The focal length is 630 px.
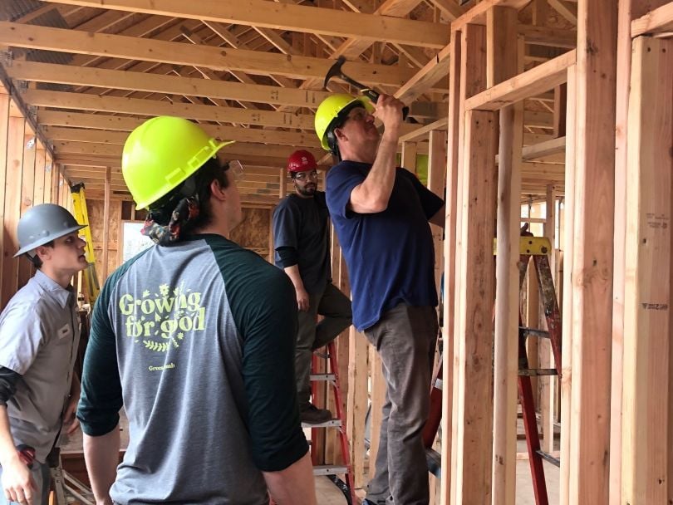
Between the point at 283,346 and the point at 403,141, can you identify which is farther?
the point at 403,141

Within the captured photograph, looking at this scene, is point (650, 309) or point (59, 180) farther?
point (59, 180)

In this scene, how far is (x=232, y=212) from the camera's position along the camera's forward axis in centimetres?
144

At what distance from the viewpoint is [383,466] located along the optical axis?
98.0 inches

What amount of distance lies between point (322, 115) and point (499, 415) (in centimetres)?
147

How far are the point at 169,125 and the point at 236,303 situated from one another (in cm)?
48

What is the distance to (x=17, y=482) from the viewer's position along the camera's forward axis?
6.79 ft

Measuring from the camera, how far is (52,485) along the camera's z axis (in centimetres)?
295

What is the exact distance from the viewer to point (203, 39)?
22.0ft

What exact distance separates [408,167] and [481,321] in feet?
7.59

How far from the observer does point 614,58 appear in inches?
71.4

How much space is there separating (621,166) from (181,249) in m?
1.20

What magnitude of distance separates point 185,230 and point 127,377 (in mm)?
344

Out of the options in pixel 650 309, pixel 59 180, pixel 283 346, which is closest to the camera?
pixel 283 346

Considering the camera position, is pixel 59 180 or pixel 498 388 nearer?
pixel 498 388

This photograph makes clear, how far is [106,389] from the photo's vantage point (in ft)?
4.98

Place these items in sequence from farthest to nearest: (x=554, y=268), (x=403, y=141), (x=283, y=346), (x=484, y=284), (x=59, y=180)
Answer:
(x=59, y=180), (x=554, y=268), (x=403, y=141), (x=484, y=284), (x=283, y=346)

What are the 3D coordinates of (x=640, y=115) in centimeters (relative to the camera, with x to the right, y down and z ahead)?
(81, -36, 166)

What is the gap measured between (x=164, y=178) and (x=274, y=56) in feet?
8.79

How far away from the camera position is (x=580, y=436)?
177 centimetres

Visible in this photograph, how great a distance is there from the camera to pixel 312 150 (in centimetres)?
584

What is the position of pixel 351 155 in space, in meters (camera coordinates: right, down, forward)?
(0.06, -0.41, 2.63)

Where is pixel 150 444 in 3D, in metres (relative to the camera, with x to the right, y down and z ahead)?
(-0.39, 0.40, 1.31)
